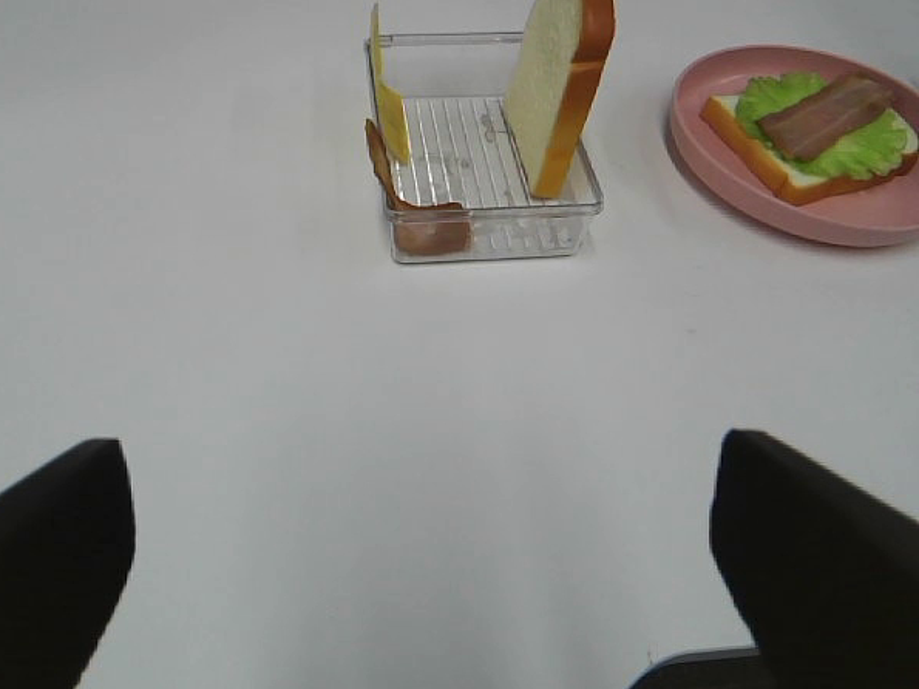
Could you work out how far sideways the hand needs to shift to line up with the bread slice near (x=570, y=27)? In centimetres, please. Right: 9.4 cm
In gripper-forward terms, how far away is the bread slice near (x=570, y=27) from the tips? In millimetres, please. About 380 mm
